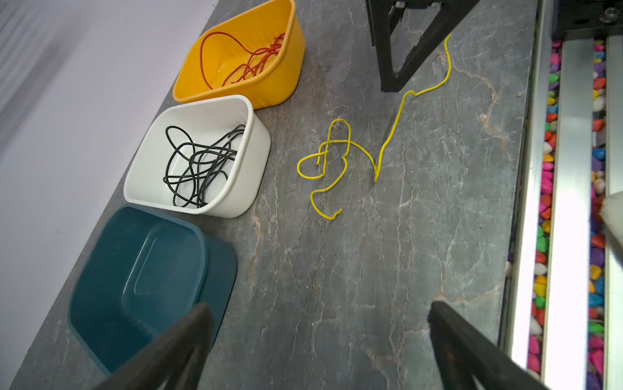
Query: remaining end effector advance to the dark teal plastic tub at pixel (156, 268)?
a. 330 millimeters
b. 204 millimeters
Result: b. 204 millimeters
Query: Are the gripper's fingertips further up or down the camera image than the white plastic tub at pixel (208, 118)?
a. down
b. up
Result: a. down
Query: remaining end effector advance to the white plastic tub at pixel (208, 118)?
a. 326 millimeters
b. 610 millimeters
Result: a. 326 millimeters
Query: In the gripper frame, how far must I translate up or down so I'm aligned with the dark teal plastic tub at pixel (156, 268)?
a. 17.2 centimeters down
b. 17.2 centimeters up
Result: a. 17.2 centimeters down
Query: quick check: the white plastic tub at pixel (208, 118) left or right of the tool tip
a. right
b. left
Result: b. left
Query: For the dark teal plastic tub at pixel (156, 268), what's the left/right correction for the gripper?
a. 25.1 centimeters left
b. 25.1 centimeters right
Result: a. 25.1 centimeters left
